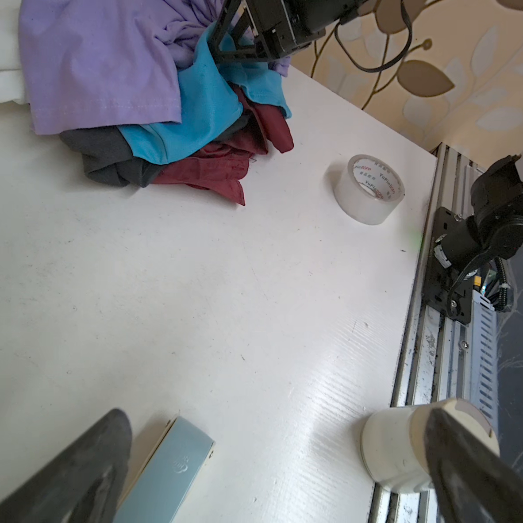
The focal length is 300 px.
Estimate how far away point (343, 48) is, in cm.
61.5
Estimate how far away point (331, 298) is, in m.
0.365
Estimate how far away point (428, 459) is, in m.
0.094
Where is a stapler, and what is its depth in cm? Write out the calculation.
Location: (167, 470)
Endpoints: (145, 468), (186, 493)
Apparent span = √((186 − 145)² + (493 − 468)²) = 48 px
True span ≈ 3.1 cm
Distance = focal length × true span ÷ apparent span = 300 × 3.1 ÷ 48 = 19.4 cm
